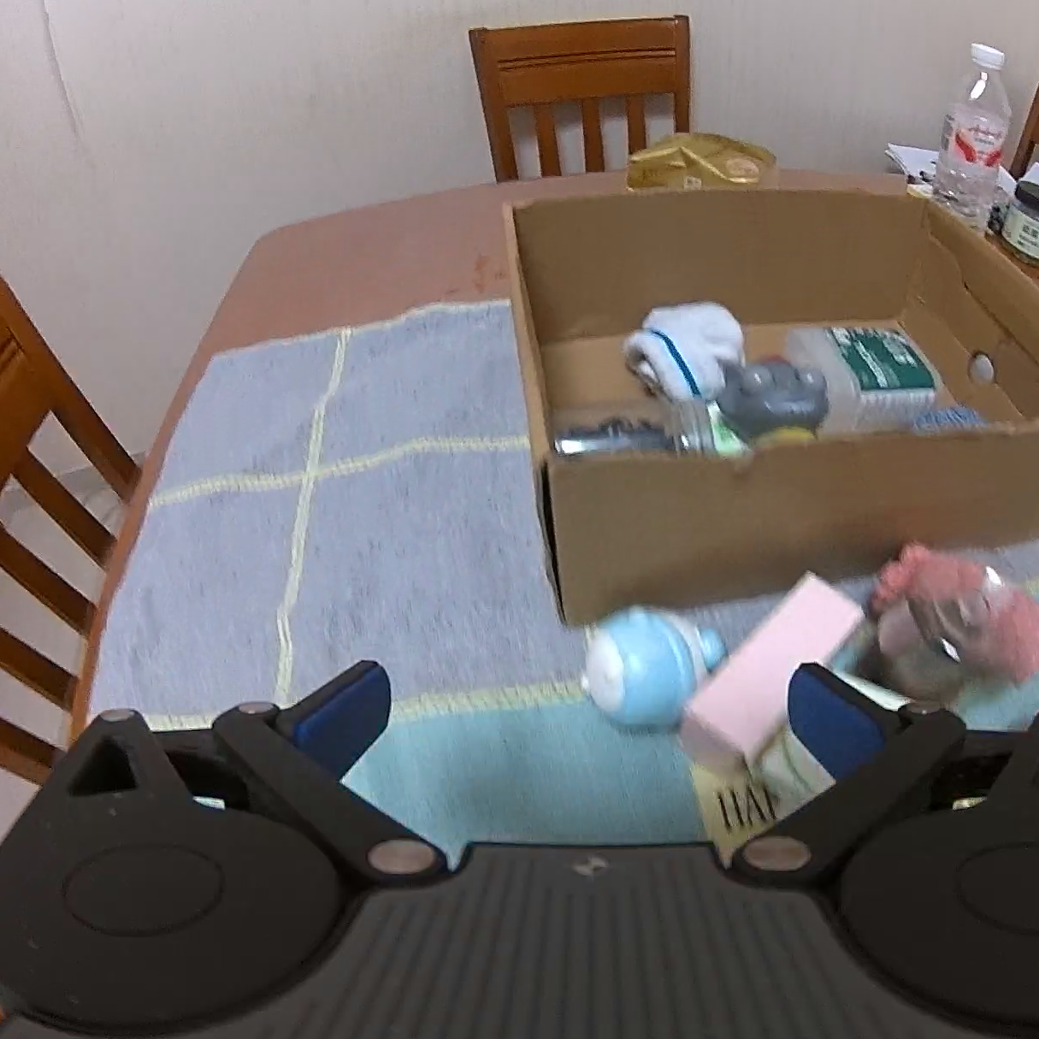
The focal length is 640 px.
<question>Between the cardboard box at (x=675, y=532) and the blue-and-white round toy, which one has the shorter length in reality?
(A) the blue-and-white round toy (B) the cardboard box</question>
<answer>A</answer>
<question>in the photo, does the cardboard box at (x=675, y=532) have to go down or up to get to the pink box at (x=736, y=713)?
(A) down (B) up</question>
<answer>A</answer>
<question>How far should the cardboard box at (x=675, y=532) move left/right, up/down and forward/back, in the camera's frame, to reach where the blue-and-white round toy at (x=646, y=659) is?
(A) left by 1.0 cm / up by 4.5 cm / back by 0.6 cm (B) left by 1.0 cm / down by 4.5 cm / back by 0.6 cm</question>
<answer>B</answer>
